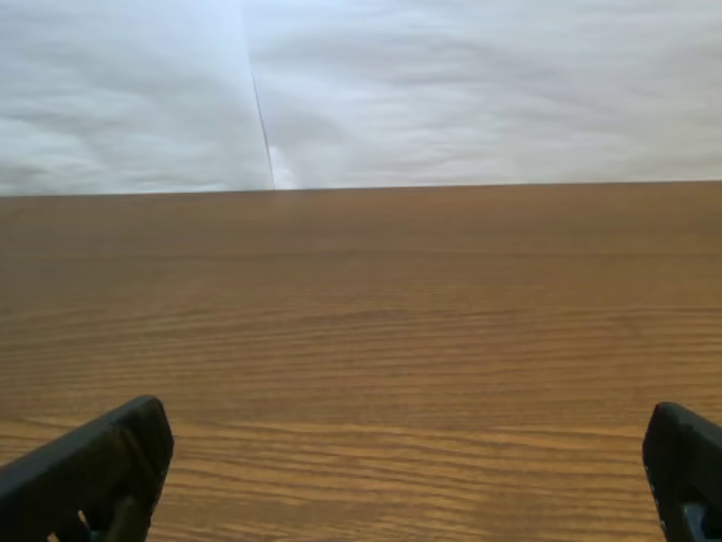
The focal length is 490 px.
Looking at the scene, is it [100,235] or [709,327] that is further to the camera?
[100,235]

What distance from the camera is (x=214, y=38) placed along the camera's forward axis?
57.2cm

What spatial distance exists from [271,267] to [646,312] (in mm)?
341

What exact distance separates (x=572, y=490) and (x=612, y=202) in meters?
0.385

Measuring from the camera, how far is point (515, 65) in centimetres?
53.2

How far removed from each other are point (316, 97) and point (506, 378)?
407 mm

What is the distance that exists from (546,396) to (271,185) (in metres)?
0.465

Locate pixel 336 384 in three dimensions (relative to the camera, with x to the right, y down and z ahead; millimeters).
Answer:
(-17, 80, 350)

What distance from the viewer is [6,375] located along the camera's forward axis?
0.400 meters

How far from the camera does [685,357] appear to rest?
332mm

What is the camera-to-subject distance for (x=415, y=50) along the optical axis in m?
0.542

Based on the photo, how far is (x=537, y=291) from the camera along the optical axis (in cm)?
41.7

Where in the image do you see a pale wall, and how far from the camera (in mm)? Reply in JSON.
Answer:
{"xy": [558, 91], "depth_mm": 538}

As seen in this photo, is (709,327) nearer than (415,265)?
Yes

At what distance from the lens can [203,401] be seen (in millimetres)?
352

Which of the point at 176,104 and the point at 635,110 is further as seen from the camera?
the point at 176,104

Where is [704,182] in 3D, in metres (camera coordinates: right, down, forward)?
(0.417, -0.107, 0.560)

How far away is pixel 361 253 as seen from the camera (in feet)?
1.649
